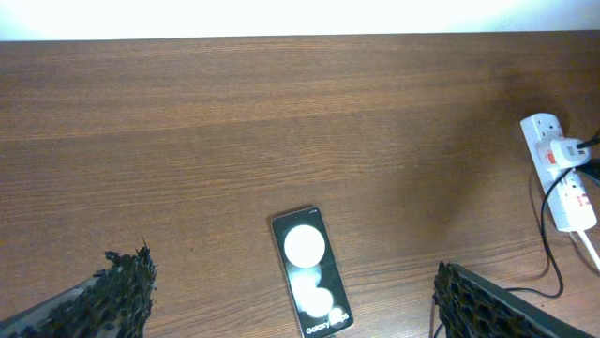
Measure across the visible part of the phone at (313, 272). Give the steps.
Physical span ≈ 6.8 cm
Endpoints: (288, 280), (336, 266)
Span in pixels = √((336 − 288)² + (280 − 266)²) = 50 px
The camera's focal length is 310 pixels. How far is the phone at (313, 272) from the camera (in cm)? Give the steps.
Depth = focal length × physical span ÷ span in pixels = 310 × 6.8 ÷ 50 = 42.2 cm
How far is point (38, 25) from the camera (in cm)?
39.9
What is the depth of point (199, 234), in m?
0.400
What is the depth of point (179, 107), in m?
0.440
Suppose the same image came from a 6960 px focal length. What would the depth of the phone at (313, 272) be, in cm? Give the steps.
Depth = focal length × physical span ÷ span in pixels = 6960 × 6.8 ÷ 50 = 946.6 cm
